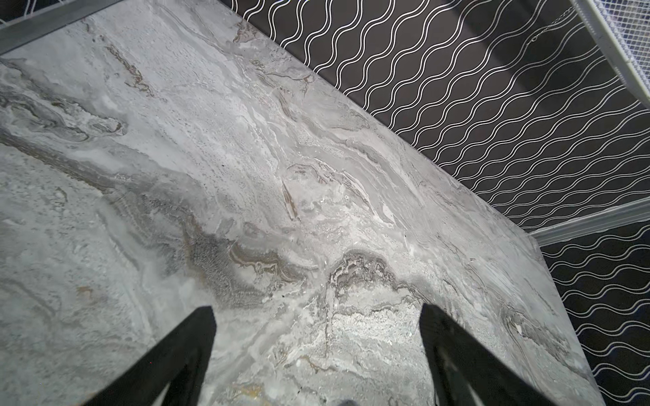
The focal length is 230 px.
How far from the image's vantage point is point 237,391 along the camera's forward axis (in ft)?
0.61

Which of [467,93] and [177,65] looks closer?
[177,65]

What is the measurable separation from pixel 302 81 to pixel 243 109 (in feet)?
0.51

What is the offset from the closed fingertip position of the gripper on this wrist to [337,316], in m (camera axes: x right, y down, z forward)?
(0.021, 0.085, 0.167)

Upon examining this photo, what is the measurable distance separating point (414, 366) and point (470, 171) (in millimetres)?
530

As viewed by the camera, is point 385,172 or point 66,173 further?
point 385,172

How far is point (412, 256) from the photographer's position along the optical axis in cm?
37.7

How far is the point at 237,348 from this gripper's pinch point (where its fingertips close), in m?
0.15

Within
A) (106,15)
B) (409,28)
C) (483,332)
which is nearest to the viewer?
(106,15)

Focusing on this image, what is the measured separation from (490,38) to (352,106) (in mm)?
271

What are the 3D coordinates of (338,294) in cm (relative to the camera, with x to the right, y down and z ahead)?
(2.2, 11.8, 27.4)

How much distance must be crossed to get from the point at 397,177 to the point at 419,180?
8.0 centimetres

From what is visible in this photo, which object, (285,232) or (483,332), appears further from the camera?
(483,332)

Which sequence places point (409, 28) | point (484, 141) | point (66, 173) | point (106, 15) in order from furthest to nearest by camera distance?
point (484, 141) > point (409, 28) > point (106, 15) > point (66, 173)

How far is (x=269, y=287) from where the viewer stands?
0.774ft

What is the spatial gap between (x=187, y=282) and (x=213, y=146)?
0.474 ft

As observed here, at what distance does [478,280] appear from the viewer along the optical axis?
450mm

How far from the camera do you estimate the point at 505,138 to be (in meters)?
0.55

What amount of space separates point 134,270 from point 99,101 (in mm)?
166

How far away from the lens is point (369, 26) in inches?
17.01

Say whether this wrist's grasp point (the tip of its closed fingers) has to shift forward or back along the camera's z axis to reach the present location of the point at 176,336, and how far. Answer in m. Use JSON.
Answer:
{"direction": "back", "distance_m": 0.017}

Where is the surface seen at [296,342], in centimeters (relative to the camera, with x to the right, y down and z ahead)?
(-2.3, 14.2, 22.6)

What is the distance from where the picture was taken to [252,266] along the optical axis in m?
0.24

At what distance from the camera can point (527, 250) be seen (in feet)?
2.15

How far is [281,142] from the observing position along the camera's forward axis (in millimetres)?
333

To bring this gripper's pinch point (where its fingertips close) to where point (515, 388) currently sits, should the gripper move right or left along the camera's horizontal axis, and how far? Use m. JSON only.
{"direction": "right", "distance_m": 0.050}

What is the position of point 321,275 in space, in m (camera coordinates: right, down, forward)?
(0.003, 0.096, 0.274)
